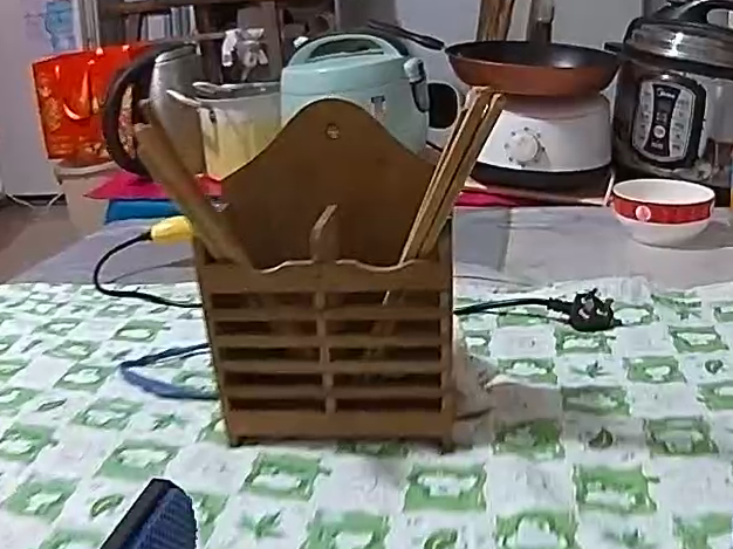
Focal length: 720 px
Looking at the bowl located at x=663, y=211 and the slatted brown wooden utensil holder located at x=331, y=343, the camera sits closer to the slatted brown wooden utensil holder.
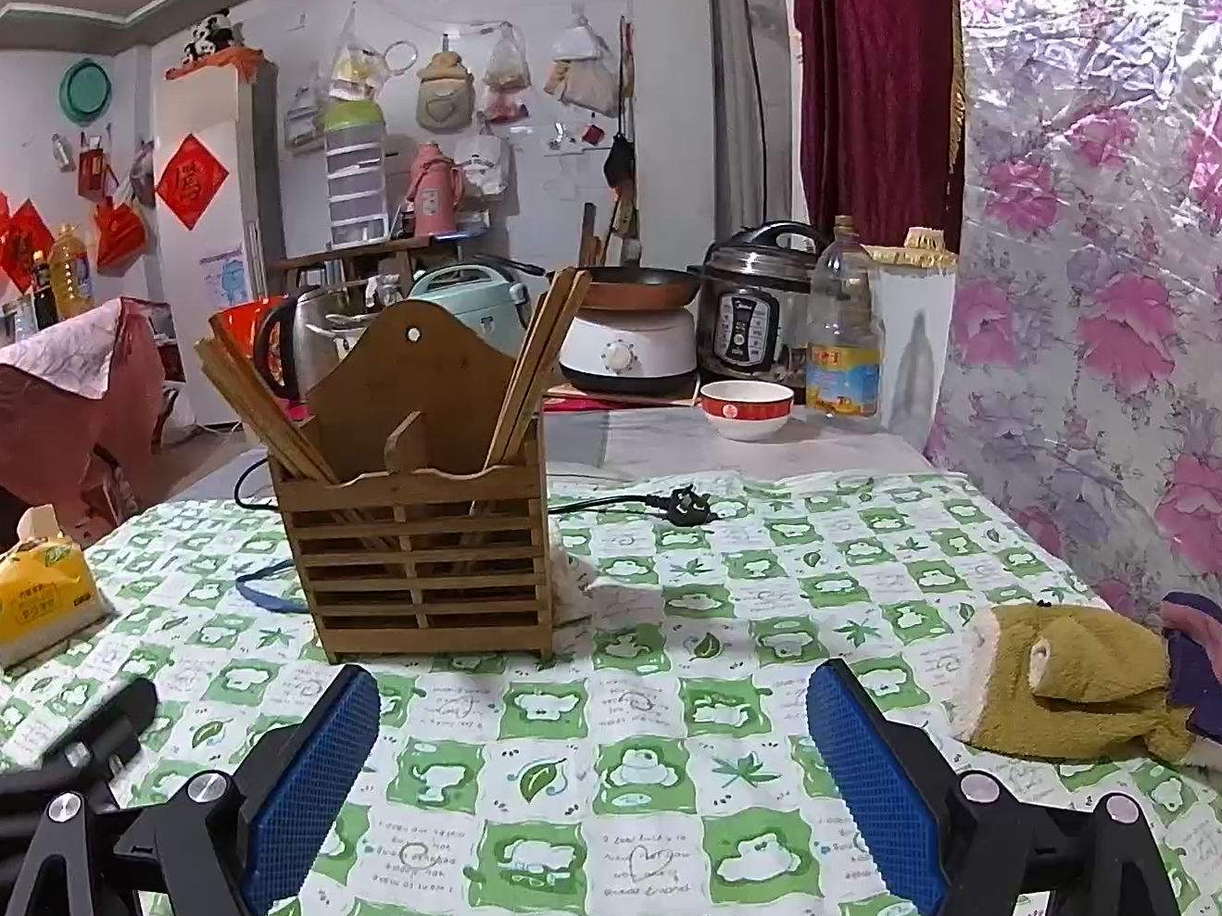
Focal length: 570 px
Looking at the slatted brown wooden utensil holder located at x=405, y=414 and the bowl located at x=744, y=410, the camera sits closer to the slatted brown wooden utensil holder.
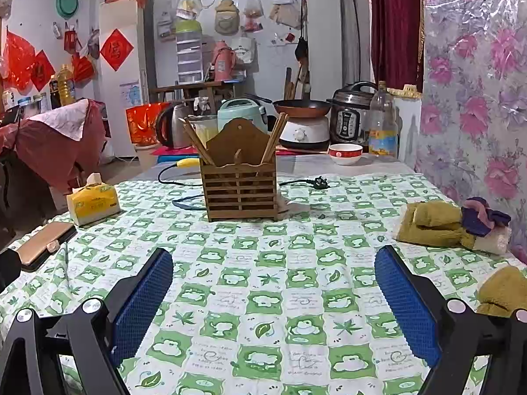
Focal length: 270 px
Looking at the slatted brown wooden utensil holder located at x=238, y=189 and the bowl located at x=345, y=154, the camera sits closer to the slatted brown wooden utensil holder.
